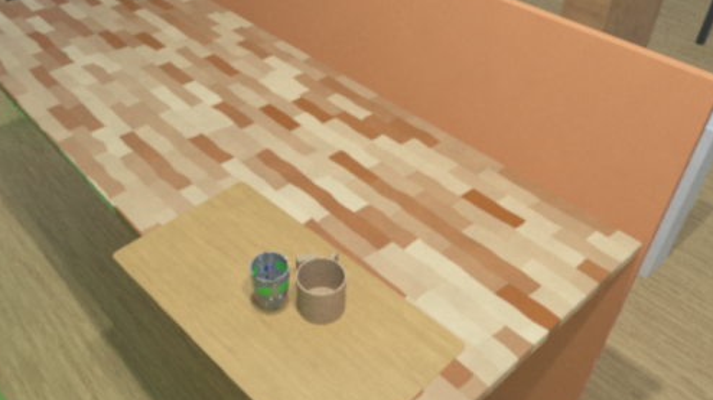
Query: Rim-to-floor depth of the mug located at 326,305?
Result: about 7.3 centimeters
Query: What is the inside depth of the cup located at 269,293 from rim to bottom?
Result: about 8.7 centimeters
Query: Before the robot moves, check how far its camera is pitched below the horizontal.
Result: about 41 deg
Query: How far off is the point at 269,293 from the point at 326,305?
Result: about 9.6 centimeters
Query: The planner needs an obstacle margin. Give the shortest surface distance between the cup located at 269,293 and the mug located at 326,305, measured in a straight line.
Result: about 1.1 centimeters
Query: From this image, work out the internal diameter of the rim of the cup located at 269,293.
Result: about 6.1 centimeters
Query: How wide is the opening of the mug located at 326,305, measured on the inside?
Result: about 7.8 centimeters
